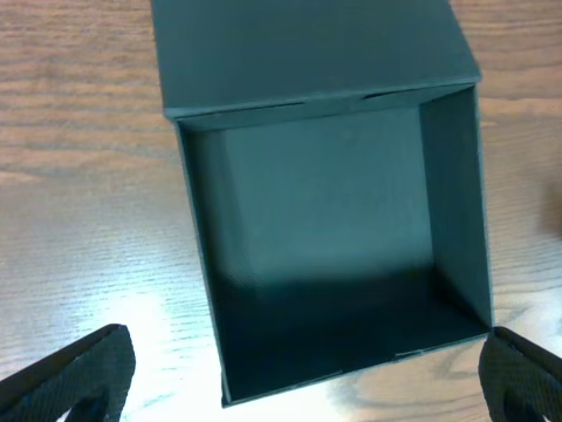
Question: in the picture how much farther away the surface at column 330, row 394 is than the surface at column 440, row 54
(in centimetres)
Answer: about 10 centimeters

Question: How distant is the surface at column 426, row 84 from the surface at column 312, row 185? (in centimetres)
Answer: about 12 centimeters

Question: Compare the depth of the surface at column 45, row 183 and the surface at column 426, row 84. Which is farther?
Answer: the surface at column 45, row 183

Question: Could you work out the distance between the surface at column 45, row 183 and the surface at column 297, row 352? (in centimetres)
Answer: about 22 centimeters

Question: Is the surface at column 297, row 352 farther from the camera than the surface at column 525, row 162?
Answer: no

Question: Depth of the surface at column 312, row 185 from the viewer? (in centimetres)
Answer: about 31 centimeters

